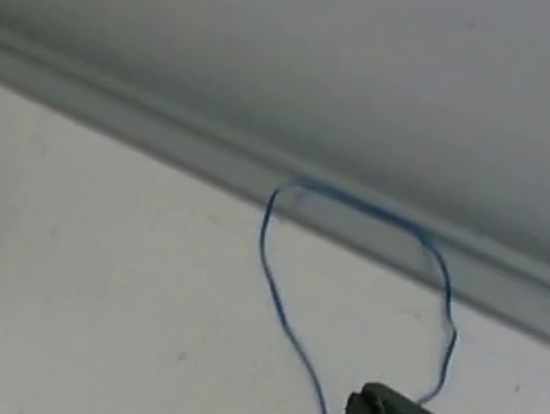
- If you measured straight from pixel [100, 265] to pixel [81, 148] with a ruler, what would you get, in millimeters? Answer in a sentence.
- I'd say 90 millimeters.
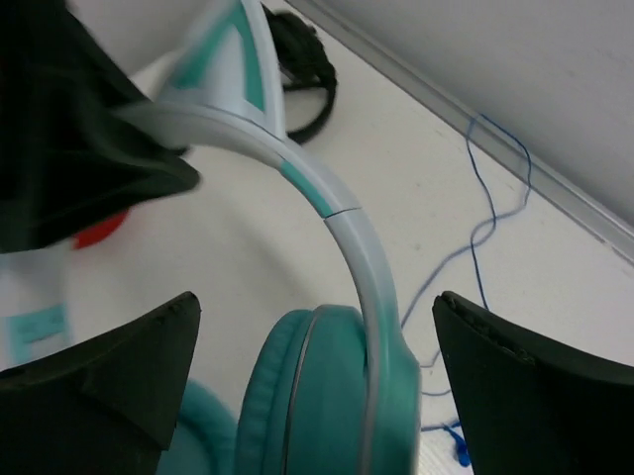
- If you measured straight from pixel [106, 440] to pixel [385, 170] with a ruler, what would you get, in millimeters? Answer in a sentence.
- I'd say 448 millimeters.
